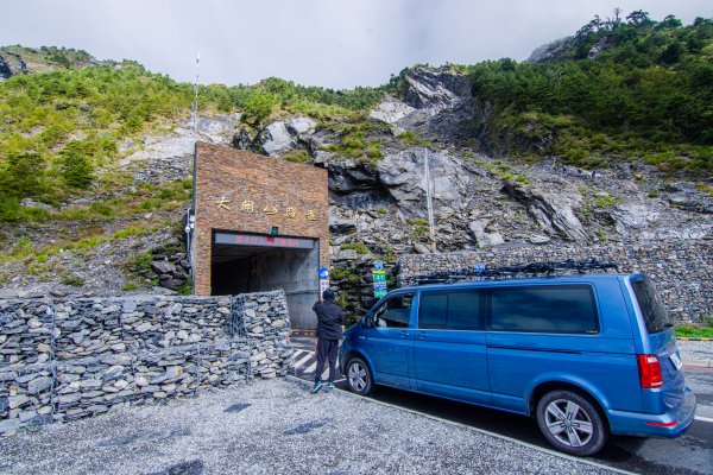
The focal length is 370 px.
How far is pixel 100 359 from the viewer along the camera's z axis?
633 centimetres

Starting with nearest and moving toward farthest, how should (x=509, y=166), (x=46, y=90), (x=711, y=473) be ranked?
(x=711, y=473) → (x=509, y=166) → (x=46, y=90)

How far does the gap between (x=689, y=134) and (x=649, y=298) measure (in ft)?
131

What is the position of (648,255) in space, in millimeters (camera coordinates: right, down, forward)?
(11850, 748, 15031)

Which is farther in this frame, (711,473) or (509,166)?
(509,166)

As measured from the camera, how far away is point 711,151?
1127 inches

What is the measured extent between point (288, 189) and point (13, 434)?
13.4 meters

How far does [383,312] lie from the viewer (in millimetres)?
6750

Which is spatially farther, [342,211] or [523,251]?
[342,211]

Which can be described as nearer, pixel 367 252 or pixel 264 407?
pixel 264 407

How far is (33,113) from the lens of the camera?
4831cm

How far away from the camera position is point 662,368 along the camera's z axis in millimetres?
3877

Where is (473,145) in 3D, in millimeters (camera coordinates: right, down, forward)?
(15727, -12374, 49719)

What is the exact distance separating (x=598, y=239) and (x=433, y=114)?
193 feet

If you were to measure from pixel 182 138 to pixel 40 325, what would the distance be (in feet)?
159

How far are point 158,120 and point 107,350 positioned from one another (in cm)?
5407

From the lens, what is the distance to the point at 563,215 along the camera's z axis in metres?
24.0

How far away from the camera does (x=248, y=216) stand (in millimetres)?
16203

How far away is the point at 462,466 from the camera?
3.88 meters

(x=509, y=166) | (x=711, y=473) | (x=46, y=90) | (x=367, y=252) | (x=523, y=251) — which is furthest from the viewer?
(x=46, y=90)

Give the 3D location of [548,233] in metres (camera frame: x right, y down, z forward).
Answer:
(12.11, -0.26, 23.34)

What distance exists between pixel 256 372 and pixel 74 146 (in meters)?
47.3

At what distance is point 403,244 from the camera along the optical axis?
23141mm
